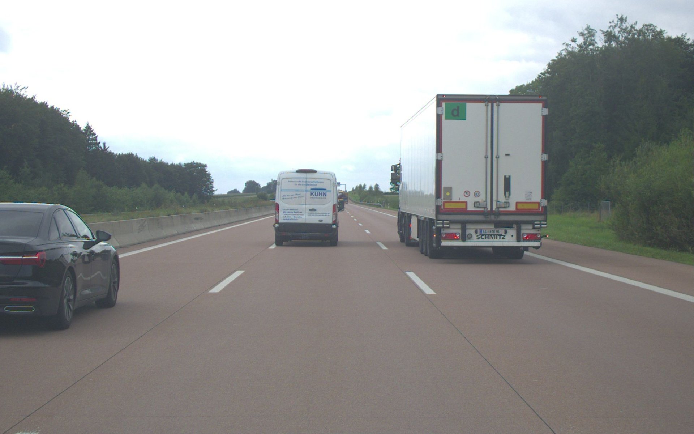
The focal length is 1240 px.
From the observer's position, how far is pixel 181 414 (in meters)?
8.80

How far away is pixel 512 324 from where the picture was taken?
1500 cm

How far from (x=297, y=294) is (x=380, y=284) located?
9.22ft

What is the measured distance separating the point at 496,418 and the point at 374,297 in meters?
10.4

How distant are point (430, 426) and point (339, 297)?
1059cm

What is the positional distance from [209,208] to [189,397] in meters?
54.7

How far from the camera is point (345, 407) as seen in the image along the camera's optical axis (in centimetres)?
907

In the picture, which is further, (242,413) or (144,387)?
(144,387)

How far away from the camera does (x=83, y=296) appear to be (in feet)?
47.1

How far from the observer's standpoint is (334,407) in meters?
9.13

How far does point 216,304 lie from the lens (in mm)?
17785

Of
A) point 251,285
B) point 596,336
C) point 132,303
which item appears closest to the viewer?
point 596,336

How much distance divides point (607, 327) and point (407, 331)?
247 centimetres

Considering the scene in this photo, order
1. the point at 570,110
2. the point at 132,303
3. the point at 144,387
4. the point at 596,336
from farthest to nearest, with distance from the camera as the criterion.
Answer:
1. the point at 570,110
2. the point at 132,303
3. the point at 596,336
4. the point at 144,387

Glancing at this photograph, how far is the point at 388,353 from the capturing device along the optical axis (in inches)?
478

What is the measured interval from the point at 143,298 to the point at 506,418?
1071 cm

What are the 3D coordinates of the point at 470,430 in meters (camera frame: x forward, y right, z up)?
(8.20, 0.83, -1.43)

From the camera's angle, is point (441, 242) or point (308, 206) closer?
point (441, 242)

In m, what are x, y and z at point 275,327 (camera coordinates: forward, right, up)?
(14.62, -0.81, -1.35)

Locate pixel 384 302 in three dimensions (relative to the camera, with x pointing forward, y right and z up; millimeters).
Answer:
(18178, 587, -1316)

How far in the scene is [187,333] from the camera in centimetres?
1397

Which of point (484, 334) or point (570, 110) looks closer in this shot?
point (484, 334)

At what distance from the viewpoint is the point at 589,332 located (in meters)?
14.4
